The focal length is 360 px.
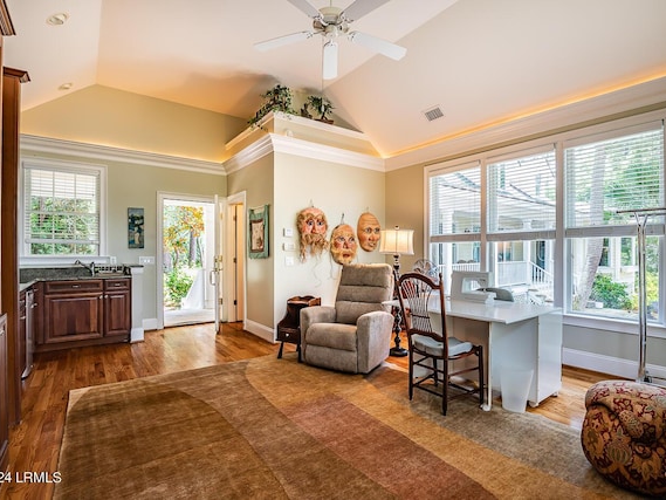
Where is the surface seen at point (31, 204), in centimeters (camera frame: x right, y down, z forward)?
(-409, -62, 506)

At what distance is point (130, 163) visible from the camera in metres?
5.64

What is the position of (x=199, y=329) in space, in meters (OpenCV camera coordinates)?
(-2.12, 1.27, 5.86)

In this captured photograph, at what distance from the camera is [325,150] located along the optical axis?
533 cm

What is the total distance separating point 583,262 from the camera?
12.5ft

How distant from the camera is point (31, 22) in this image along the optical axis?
3.04 meters

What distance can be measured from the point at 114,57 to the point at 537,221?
18.3ft

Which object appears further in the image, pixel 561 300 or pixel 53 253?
pixel 53 253

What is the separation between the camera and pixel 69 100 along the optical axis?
5263 millimetres

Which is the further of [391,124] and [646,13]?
[391,124]

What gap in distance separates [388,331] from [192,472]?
7.26ft

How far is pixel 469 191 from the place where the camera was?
16.2ft

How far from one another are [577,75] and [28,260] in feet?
22.8

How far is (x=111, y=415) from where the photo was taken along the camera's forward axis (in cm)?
276

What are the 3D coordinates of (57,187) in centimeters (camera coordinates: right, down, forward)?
(-386, -87, 522)

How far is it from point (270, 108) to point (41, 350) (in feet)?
13.9

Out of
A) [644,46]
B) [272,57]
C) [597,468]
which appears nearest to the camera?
[597,468]

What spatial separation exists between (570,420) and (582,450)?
45 cm

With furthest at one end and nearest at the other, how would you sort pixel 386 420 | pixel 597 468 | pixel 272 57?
1. pixel 272 57
2. pixel 386 420
3. pixel 597 468

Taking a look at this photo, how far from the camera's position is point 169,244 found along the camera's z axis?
8184mm

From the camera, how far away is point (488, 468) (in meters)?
2.02

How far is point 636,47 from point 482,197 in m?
2.06
